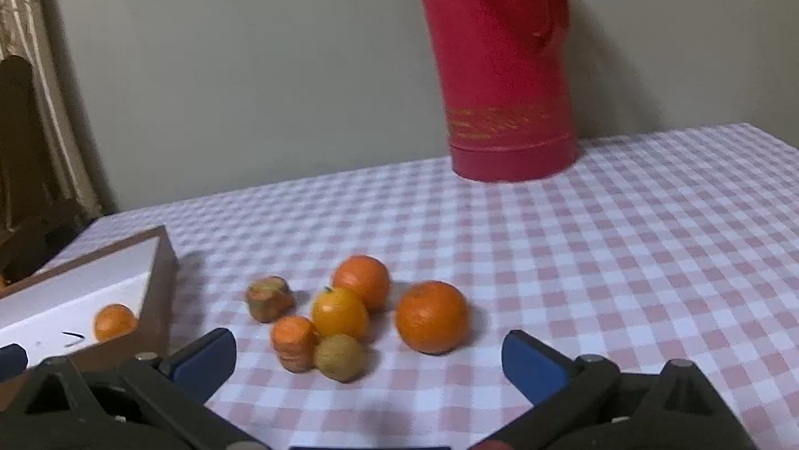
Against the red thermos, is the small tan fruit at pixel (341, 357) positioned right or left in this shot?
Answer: left
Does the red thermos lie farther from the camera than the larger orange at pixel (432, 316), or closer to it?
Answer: farther
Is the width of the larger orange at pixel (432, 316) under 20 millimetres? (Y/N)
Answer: N
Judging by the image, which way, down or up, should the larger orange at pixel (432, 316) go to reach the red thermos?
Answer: up
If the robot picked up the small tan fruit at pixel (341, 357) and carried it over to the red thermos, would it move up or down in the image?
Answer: up
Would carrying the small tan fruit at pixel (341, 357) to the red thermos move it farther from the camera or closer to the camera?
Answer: farther
